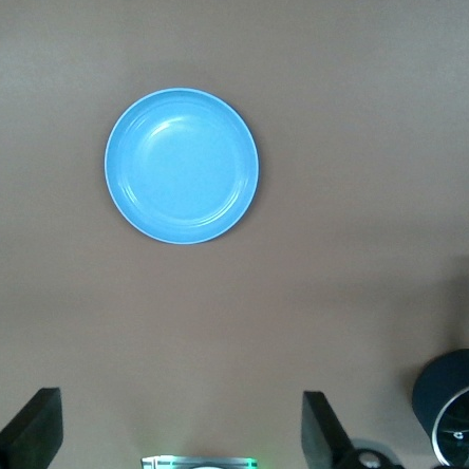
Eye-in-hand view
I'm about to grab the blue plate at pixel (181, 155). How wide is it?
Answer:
roughly 7.8 inches
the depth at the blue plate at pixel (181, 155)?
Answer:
roughly 21.1 inches
